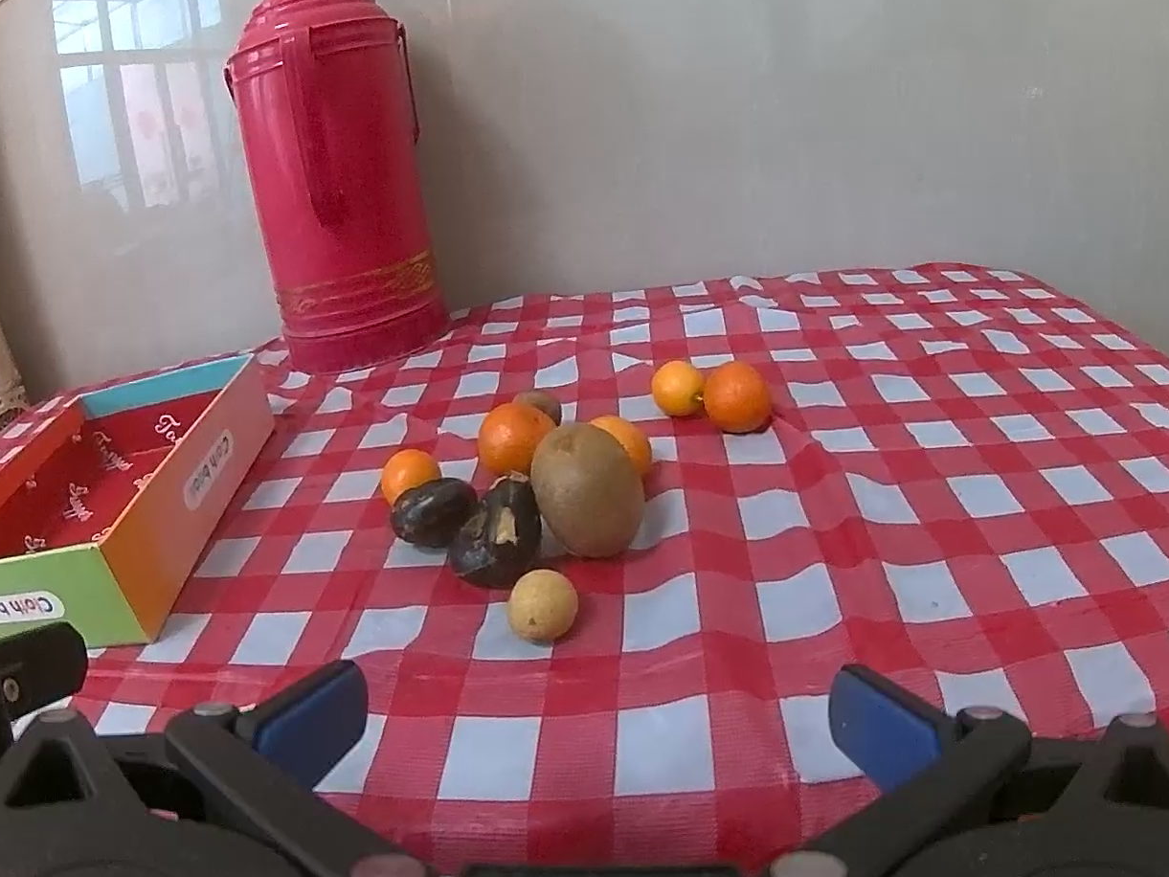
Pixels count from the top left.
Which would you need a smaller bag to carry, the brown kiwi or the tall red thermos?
The brown kiwi.
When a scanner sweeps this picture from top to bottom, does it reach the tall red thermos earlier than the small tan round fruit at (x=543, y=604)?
Yes.
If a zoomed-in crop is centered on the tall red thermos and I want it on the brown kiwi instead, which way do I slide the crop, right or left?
Right.
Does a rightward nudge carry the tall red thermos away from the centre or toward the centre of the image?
Toward the centre.
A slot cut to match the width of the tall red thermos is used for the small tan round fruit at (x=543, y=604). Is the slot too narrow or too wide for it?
Too wide.
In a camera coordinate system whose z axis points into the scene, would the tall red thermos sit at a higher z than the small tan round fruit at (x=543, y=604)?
Yes.
